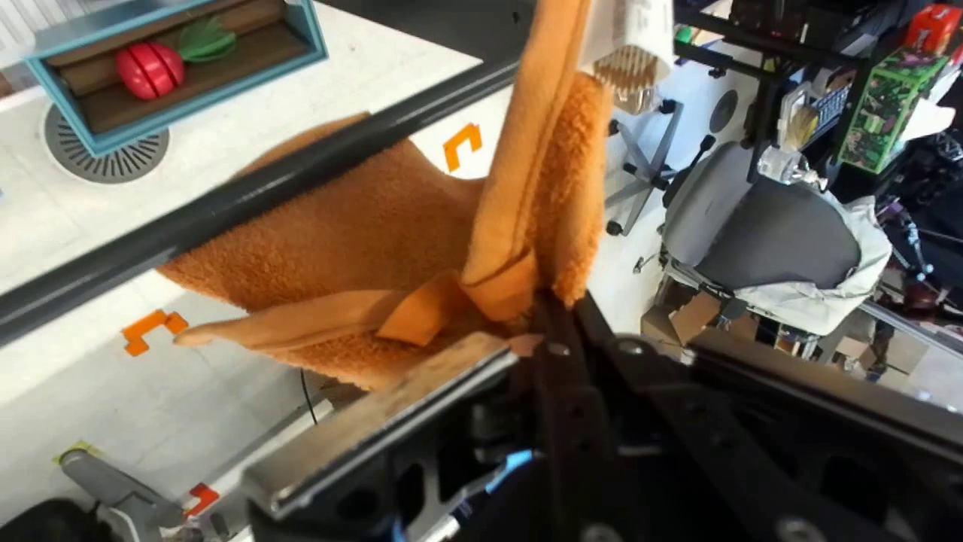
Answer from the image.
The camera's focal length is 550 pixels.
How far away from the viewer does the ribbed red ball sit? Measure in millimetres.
It's about 515 millimetres away.
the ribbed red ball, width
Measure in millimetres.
roughly 56 millimetres
